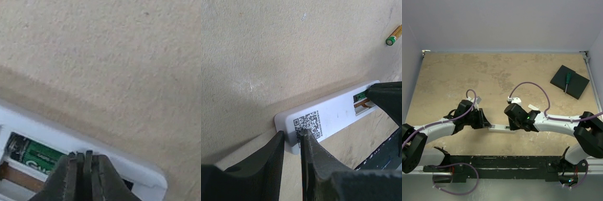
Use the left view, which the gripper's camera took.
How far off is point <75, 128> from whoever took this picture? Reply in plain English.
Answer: The camera's distance to point <75, 128> comes out to 17.2 centimeters.
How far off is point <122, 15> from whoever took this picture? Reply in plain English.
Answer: The camera's distance to point <122, 15> comes out to 15.8 centimeters.
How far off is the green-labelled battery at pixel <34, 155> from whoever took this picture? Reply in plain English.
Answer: The camera's distance to the green-labelled battery at pixel <34, 155> comes out to 15.7 centimeters.
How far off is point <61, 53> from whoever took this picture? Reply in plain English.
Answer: The camera's distance to point <61, 53> comes out to 16.5 centimeters.
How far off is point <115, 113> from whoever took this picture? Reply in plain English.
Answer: The camera's distance to point <115, 113> comes out to 16.8 centimeters.
